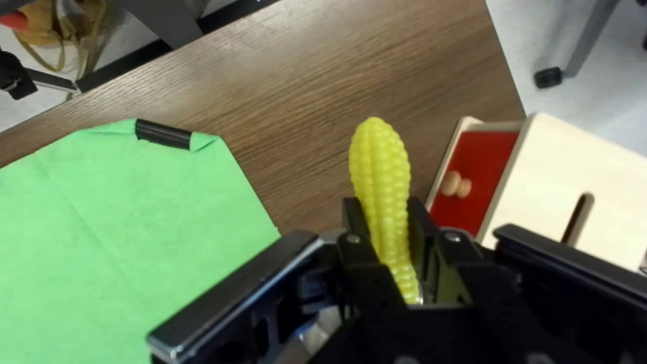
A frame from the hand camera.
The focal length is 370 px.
Q1. Give me the direct distance from the yellow toy near [377, 161] to the spot at [250, 294]. Say it as you would aloud.
A1. nine centimetres

Q2. Work out whether the spot at [547, 171] or the yellow toy near [377, 161] is the more distant one.
A2. the spot at [547, 171]

Q3. Looking at this photo, is the spot at [250, 294] farther from the camera than the spot at [18, 284]? Reply YES or NO.
A3. NO

Q4. Quick sanity check: the spot at [330, 137] more than 90 centimetres out from the camera? Reply YES or NO.
A4. NO

Q5. Is the spot at [547, 198] or is the spot at [197, 244] the farther one from the camera?
A5. the spot at [197, 244]

Q6. how far away is the spot at [425, 120] from the camera in this shot
Say it as you would aloud.
A6. thirty-eight centimetres

